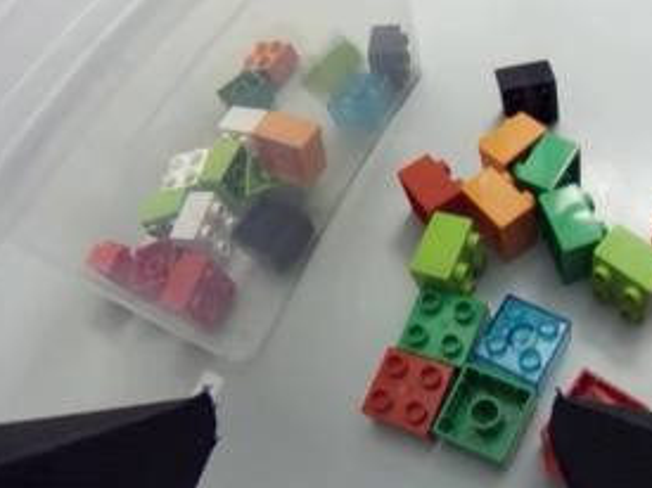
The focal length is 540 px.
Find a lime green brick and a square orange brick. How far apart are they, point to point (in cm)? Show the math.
Lime green brick: at (631, 264), depth ~ 20.3 cm
Square orange brick: at (501, 204), depth ~ 23.6 cm
Offset across the image ~ 5.5 cm
Depth offset = 23.6 - 20.3 = 3.3 cm
Total distance = sqrt(offset across the image**2 + depth offset**2) = sqrt(5.5**2 + 3.3**2) = 6.4 cm
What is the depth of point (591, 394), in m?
0.20
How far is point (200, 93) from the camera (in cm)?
18.1
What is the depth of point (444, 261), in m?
0.23
